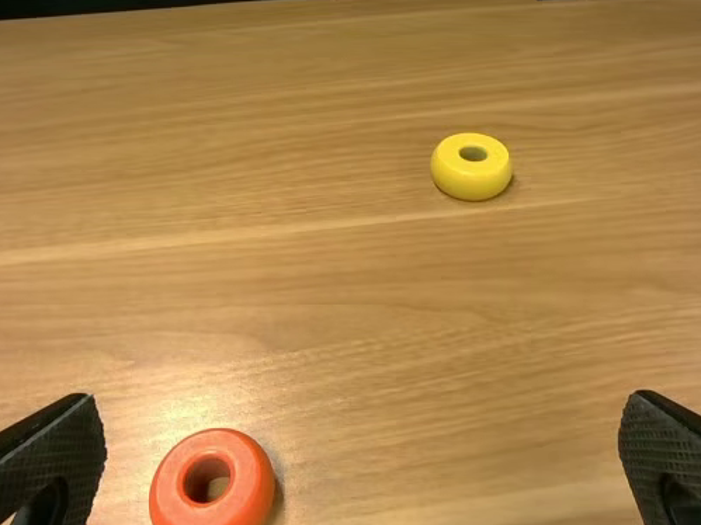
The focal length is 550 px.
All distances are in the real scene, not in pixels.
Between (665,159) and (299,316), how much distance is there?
257mm

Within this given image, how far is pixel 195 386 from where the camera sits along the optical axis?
0.24 m

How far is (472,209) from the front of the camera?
12.51 inches

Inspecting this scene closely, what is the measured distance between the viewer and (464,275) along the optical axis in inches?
11.10

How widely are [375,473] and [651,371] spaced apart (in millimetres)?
129

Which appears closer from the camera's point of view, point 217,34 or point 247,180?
point 247,180

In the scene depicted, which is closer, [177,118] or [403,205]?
[403,205]

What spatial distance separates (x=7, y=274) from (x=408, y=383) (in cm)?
21.9

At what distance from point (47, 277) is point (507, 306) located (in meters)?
0.24

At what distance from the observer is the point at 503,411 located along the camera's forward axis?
0.752ft

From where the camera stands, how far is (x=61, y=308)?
0.28 m

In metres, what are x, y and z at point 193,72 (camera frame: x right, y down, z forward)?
(-0.130, -0.158, 0.447)

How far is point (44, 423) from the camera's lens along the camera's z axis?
0.241 ft

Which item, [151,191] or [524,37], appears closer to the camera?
[151,191]

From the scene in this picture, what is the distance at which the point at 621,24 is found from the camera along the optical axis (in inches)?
19.28

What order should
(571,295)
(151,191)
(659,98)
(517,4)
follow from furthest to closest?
(517,4) > (659,98) > (151,191) > (571,295)

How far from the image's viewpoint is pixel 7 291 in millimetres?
284

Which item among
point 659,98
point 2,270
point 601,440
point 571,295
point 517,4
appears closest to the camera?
point 601,440

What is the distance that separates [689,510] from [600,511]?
0.502ft

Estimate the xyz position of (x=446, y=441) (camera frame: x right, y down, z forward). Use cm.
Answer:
(3.8, 7.1, 22.1)

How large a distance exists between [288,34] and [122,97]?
0.530 ft

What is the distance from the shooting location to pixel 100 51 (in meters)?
0.48

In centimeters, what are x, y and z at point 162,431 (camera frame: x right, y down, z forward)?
(-7.7, 6.9, 22.8)
